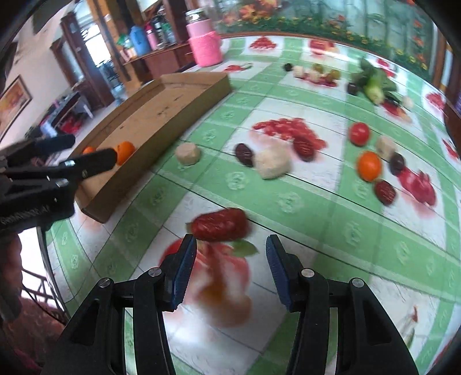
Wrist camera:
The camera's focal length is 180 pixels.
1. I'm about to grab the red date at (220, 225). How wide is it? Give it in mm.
Approximately 23mm
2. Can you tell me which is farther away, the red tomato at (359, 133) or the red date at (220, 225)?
The red tomato
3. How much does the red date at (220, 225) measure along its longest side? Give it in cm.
Approximately 4.6cm
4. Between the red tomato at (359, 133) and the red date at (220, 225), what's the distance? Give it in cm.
Approximately 18.5cm
